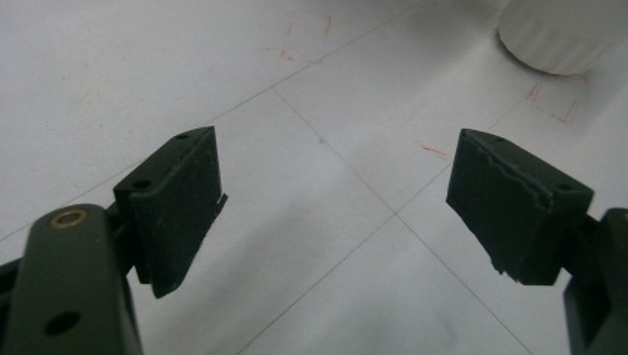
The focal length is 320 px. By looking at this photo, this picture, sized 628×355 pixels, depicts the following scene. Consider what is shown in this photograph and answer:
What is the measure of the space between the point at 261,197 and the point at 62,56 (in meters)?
0.135

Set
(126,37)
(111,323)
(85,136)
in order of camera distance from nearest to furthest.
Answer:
(111,323)
(85,136)
(126,37)

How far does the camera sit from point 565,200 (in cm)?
6.0

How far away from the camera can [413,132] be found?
0.168 m

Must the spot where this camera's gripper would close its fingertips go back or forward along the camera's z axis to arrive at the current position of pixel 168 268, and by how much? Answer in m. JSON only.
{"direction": "back", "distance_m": 0.028}

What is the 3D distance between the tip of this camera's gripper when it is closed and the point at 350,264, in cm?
4.9

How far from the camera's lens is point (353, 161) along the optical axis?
0.156 metres

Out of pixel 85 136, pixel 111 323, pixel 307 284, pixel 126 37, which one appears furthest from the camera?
pixel 126 37

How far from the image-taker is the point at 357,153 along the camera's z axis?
0.159m

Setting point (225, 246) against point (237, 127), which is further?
point (237, 127)

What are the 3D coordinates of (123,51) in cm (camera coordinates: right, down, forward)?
(-10.5, -7.0, 17.6)

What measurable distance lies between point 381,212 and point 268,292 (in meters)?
0.060

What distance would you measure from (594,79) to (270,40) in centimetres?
19.7

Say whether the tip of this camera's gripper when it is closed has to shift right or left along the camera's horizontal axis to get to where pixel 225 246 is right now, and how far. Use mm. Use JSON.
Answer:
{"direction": "left", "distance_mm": 41}

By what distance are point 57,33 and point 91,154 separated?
87mm

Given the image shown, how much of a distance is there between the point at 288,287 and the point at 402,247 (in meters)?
0.051

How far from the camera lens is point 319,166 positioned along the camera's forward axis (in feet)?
0.504

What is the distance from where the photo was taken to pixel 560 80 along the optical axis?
19.3 cm

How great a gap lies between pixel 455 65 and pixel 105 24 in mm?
206

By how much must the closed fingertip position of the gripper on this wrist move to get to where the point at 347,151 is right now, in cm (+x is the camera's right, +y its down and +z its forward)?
(1.2, -0.8, 5.1)

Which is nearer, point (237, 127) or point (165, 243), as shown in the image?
point (165, 243)

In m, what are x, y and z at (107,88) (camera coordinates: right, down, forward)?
(-0.106, -0.046, 0.163)

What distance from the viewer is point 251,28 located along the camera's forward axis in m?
0.192

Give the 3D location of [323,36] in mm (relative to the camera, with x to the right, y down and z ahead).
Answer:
(6, -86, 195)

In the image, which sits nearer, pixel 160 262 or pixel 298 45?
pixel 160 262

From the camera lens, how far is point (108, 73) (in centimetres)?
16.8

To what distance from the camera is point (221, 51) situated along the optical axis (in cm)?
18.2
